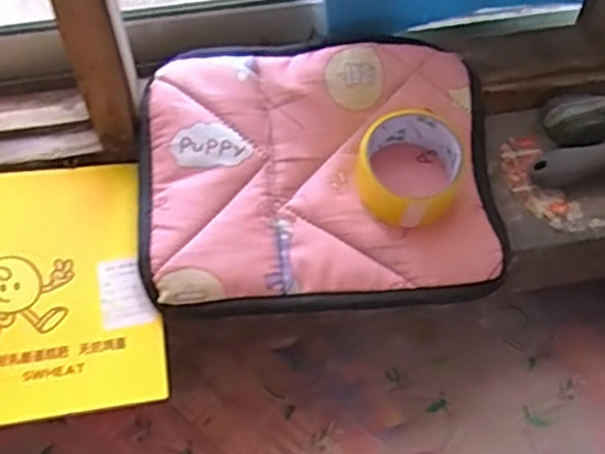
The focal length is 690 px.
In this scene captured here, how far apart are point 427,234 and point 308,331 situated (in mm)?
184

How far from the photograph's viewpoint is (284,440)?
2.065 feet

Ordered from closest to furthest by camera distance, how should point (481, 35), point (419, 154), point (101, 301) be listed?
1. point (101, 301)
2. point (419, 154)
3. point (481, 35)

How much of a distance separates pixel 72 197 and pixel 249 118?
0.167 metres

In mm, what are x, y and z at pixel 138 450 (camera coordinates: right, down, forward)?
(-149, 203, 627)

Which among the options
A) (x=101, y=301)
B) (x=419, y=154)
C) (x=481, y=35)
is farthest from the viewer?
(x=481, y=35)

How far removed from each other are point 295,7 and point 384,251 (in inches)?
11.15

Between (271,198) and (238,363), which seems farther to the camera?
(238,363)

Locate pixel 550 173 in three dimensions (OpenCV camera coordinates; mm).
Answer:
(217, -47, 603)

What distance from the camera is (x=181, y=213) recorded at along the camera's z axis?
0.563 m

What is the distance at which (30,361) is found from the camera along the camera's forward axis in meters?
0.520

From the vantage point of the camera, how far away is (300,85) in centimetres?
62.8

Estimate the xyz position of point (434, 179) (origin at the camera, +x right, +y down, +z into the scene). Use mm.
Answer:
(116, -42, 608)

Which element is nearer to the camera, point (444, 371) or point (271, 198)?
point (271, 198)

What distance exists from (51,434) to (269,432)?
0.662ft

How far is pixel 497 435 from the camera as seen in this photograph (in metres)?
0.624

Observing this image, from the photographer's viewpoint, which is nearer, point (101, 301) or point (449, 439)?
point (101, 301)

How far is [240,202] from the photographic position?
57.5cm

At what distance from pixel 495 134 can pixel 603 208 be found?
0.132 metres

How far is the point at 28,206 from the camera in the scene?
586 mm

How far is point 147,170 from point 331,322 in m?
0.245

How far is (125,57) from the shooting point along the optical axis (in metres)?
0.577

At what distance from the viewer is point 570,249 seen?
1.959 feet
